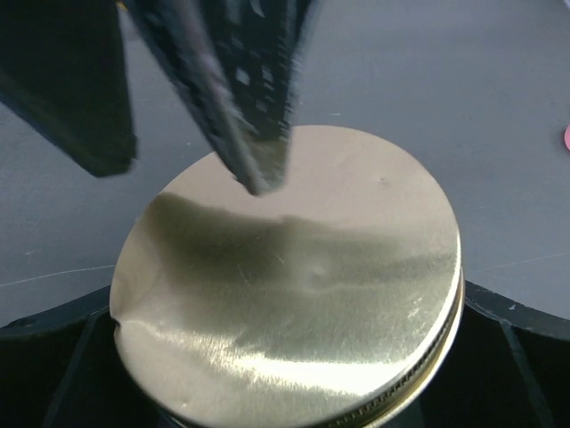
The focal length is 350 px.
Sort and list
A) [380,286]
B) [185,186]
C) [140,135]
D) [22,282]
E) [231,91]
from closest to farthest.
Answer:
[231,91], [380,286], [185,186], [22,282], [140,135]

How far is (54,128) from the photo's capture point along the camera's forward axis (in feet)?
0.258

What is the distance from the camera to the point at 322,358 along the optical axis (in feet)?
0.219

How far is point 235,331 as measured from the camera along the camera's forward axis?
7.1cm

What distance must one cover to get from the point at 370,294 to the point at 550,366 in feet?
0.109

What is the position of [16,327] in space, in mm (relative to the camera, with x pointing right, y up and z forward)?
(-55, -23, 69)

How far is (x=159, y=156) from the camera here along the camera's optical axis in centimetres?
20.0

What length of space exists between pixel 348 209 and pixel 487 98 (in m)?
0.176

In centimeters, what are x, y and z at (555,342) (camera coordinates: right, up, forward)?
(4.6, -2.2, 6.0)

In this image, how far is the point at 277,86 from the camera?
6.3 cm

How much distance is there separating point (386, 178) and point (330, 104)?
139 millimetres

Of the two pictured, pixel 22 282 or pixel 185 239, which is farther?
pixel 22 282

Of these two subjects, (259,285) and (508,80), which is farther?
(508,80)

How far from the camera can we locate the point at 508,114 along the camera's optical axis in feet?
0.654

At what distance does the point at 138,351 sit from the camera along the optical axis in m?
0.071

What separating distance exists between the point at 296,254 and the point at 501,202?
0.135 m

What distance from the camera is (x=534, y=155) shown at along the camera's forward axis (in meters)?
0.181

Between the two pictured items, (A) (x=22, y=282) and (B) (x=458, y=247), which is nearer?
(B) (x=458, y=247)

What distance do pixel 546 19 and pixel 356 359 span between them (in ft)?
0.993

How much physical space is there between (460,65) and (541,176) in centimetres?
9.7

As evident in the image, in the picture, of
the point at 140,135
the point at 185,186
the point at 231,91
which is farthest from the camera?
the point at 140,135

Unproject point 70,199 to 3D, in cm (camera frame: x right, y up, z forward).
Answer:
(-11.9, 0.8, 18.7)

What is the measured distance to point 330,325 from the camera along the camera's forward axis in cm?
7.0
